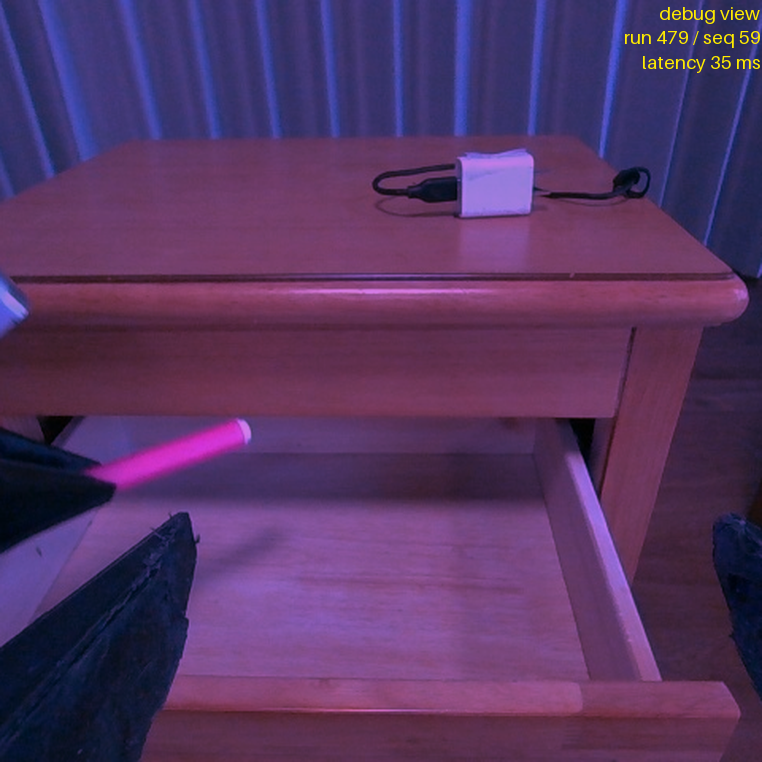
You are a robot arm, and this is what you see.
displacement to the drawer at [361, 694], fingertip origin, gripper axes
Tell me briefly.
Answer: Estimate: 19 mm left, 143 mm down and 68 mm forward.
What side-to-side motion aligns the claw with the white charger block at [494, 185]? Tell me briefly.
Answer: Close to 55 mm right.
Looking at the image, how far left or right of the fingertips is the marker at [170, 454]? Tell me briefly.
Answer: Estimate: 120 mm left.
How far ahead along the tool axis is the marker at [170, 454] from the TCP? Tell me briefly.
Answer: Estimated 183 mm.
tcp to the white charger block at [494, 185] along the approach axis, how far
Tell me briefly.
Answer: 331 mm along the approach axis.
